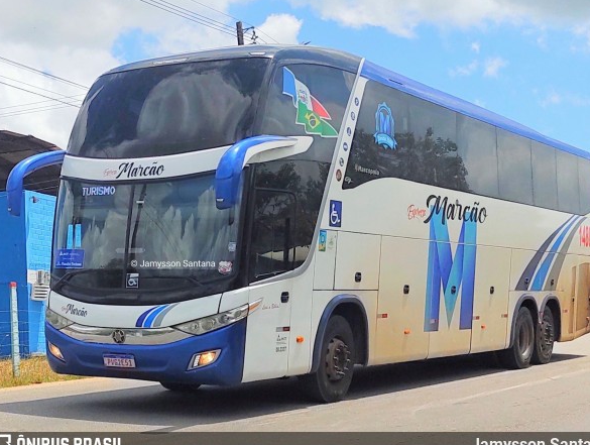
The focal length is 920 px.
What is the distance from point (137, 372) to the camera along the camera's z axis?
10088mm

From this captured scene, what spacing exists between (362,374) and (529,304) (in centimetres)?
400

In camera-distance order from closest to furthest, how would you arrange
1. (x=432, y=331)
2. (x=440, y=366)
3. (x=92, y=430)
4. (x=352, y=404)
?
(x=92, y=430) < (x=352, y=404) < (x=432, y=331) < (x=440, y=366)

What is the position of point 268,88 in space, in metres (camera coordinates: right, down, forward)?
(-0.30, -1.55, 10.55)

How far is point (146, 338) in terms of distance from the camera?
9.99 m

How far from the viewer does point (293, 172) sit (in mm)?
10890

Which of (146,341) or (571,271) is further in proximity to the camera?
(571,271)

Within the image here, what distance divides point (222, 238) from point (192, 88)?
6.35 ft

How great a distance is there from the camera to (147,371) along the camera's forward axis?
10010mm

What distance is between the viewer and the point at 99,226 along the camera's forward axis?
10.7 meters

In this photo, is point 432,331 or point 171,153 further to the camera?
point 432,331

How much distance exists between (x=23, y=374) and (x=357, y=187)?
21.7 feet

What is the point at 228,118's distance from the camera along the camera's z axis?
10420 mm

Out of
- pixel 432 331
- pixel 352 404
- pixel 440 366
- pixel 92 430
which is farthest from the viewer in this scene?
pixel 440 366

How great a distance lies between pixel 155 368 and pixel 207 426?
87 centimetres

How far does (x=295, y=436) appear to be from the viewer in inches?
351

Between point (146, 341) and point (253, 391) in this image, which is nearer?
point (146, 341)

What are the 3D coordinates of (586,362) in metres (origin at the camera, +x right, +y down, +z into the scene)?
(5.85, 2.81, 18.37)

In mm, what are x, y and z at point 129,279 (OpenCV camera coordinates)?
(-1857, 634, 10273)

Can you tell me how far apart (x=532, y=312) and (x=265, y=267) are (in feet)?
29.3

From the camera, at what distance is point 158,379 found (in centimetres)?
1015

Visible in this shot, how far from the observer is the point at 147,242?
10312 millimetres

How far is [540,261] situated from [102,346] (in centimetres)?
1025
